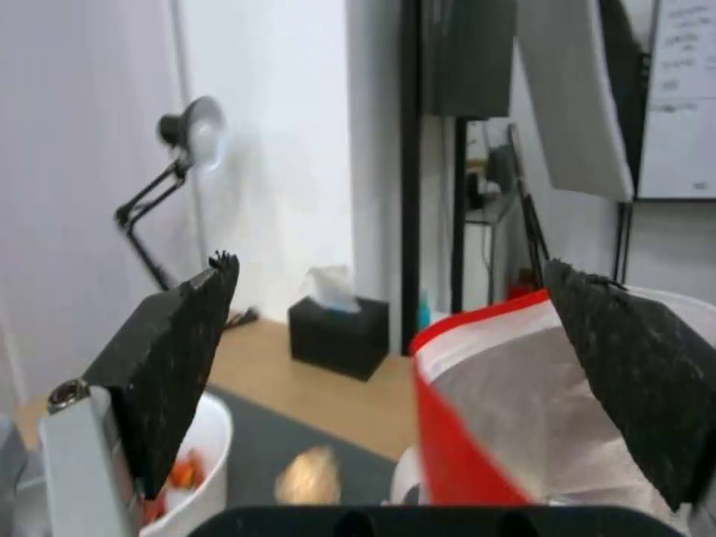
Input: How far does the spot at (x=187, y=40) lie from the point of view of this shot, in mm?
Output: approx. 1002 millimetres
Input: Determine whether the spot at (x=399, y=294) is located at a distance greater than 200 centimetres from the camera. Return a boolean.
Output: false
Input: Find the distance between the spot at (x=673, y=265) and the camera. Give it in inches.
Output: approx. 97.8 inches
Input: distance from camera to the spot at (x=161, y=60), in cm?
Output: approx. 104.5 centimetres
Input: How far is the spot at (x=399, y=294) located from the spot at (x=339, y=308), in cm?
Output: approx. 37.1 centimetres
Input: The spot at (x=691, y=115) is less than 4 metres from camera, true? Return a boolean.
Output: true
